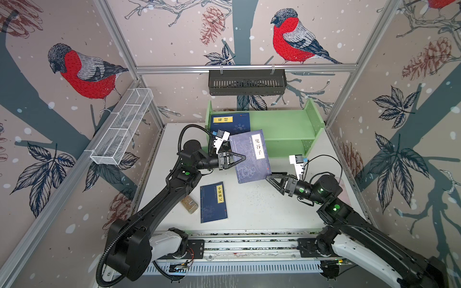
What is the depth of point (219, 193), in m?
0.89
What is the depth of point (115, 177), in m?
0.81
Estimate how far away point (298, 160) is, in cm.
61.5
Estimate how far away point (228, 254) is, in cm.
73.2
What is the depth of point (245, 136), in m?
0.65
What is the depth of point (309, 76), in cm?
101.3
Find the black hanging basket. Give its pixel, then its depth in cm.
(272, 81), 94.9 cm
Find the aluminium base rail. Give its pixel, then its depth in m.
(227, 252), 0.739 m
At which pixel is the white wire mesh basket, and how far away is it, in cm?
(117, 138), 74.9 cm
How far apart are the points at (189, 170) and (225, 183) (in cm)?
36.9
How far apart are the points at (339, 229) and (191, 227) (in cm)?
60.9
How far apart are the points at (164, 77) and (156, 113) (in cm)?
28.0
